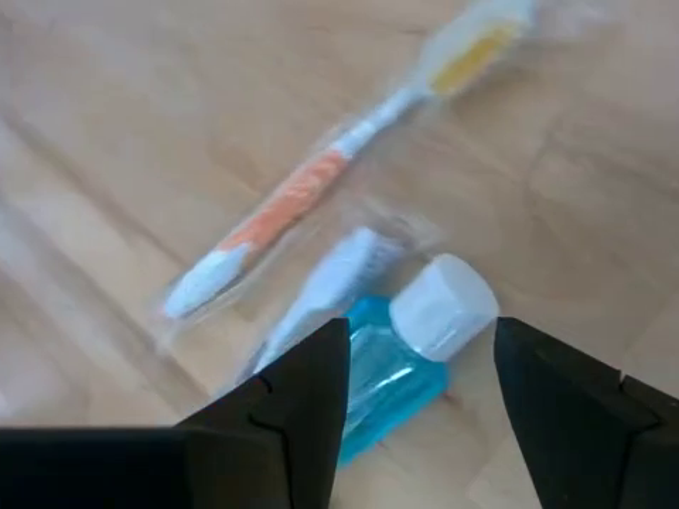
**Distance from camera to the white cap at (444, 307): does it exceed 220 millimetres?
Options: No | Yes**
No

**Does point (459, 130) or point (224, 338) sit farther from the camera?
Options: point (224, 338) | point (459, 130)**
point (224, 338)

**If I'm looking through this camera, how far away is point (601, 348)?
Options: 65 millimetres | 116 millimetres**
116 millimetres

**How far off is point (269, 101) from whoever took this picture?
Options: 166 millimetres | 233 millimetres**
166 millimetres

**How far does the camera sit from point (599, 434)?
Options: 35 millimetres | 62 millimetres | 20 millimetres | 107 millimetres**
62 millimetres

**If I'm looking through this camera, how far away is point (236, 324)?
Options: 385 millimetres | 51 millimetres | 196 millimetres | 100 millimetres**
196 millimetres

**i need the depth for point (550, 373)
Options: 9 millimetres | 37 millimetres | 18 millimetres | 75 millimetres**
75 millimetres

